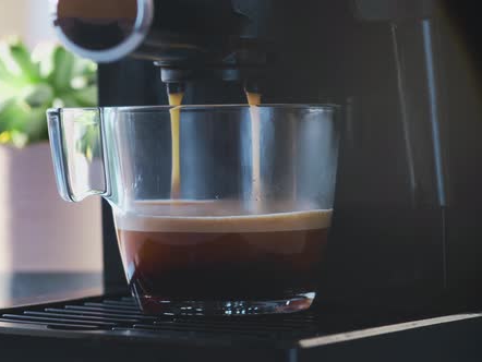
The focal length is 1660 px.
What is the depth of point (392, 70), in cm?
66.3
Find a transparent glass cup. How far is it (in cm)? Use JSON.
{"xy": [207, 198], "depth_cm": 62.8}
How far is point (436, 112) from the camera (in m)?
0.652
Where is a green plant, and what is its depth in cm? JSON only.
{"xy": [16, 92], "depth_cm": 101.3}
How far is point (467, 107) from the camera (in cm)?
65.3
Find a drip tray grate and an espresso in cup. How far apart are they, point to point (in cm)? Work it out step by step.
Drip tray grate: pixel (153, 323), depth ≈ 61.1 cm
Espresso in cup: pixel (223, 258), depth ≈ 62.6 cm
Gap across the image ≈ 3.5 cm
Depth gap = 62.6 - 61.1 = 1.5 cm
Distance = √(gap across the image² + depth gap²) = √(3.5² + 1.5²) = 3.8 cm
